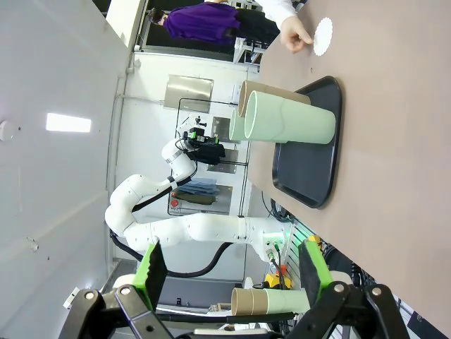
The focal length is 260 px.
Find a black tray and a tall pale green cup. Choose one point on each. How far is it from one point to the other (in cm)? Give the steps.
Black tray: pixel (303, 166), depth ≈ 57.0 cm
Tall pale green cup: pixel (275, 118), depth ≈ 41.6 cm
Difference across the image ≈ 11.8 cm
Depth difference = 57.0 - 41.6 = 15.4 cm
Total distance = √(difference across the image² + depth difference²) = √(11.8² + 15.4²) = 19.4 cm
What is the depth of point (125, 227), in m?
0.944
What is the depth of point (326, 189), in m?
0.444
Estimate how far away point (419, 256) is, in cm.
22.2
